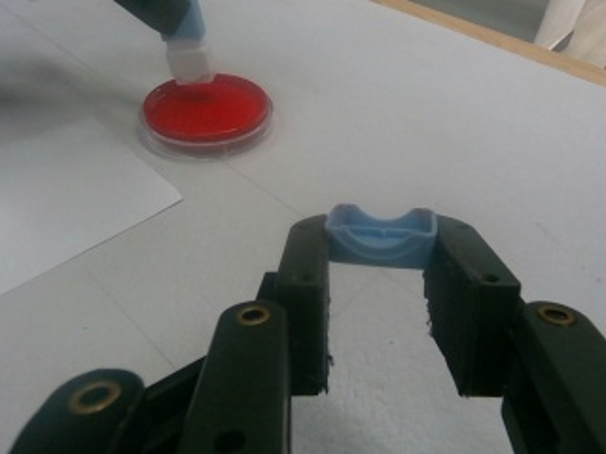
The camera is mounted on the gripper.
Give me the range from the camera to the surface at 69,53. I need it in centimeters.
33.3
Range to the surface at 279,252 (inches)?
7.8
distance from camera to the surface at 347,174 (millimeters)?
239
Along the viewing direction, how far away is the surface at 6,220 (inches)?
8.3
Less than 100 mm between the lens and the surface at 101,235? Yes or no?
no
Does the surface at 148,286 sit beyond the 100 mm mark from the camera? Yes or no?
yes
